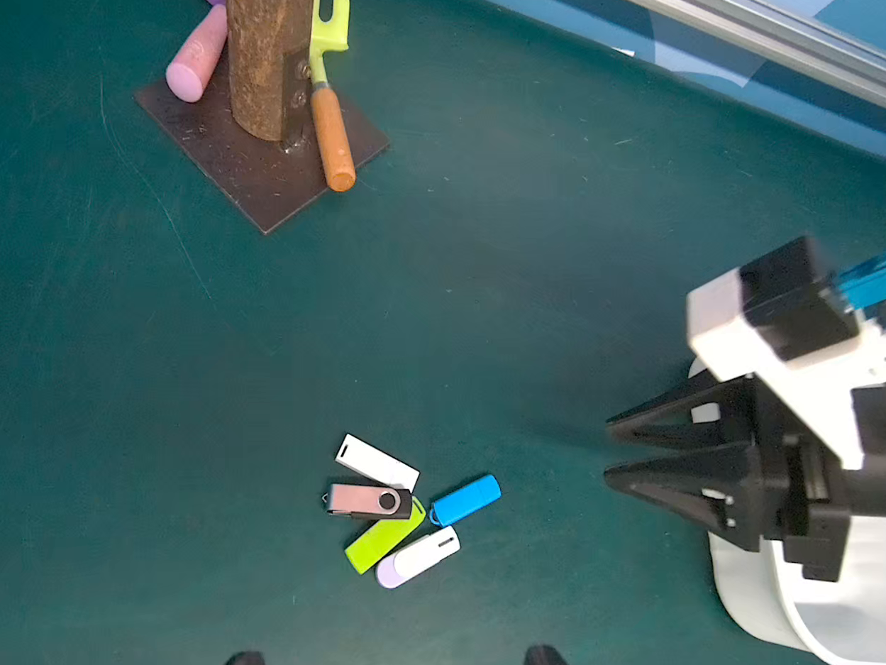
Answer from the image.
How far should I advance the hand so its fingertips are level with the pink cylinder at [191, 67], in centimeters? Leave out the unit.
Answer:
32.5
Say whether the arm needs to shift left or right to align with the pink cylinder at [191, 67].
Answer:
left
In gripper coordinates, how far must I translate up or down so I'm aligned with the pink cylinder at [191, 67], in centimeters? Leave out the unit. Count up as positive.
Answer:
11.3
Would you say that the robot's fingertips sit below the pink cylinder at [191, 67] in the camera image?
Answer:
yes
